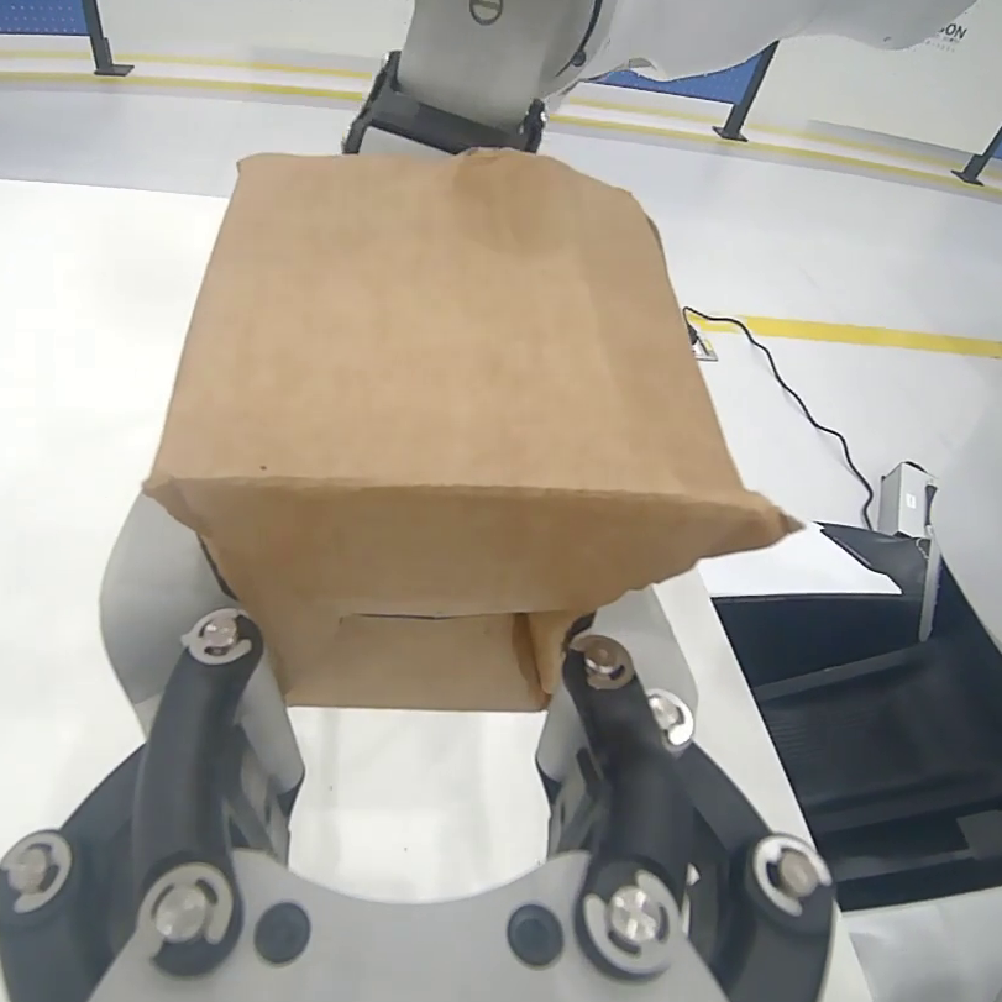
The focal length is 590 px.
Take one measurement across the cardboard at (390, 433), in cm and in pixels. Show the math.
Actual size ≈ 8.5 cm
Edge pixels: (212, 555), (660, 251)
Size in the image = √((660 − 212)² + (555 − 251)²) = 541 px
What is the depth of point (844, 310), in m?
1.885
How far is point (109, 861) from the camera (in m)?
0.075
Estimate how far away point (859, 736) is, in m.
0.614
